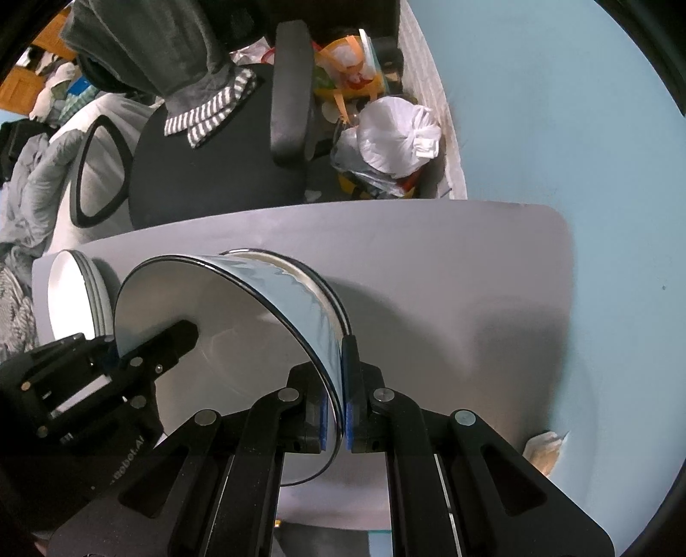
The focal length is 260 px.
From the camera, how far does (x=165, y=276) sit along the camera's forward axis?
10.0 cm

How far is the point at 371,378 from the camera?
0.089m

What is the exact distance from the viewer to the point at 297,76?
255mm

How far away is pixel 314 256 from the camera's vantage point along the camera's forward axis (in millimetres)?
207

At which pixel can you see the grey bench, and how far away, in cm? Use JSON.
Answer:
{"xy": [471, 266], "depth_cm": 18.7}

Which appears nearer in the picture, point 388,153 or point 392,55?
point 388,153

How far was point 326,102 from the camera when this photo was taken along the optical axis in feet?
2.080

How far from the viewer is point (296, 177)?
0.438m

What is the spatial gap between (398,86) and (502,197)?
74.0cm

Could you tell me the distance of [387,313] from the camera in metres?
0.201

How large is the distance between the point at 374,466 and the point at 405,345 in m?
0.136

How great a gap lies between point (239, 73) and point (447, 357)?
1.977ft

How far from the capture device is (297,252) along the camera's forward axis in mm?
209

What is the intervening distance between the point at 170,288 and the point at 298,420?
84 millimetres

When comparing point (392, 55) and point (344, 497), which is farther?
point (392, 55)

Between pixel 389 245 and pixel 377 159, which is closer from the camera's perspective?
pixel 389 245

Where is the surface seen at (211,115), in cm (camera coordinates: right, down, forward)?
(-25.2, -33.9, 43.3)

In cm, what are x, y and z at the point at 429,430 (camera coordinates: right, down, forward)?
(2.9, 4.6, 6.7)
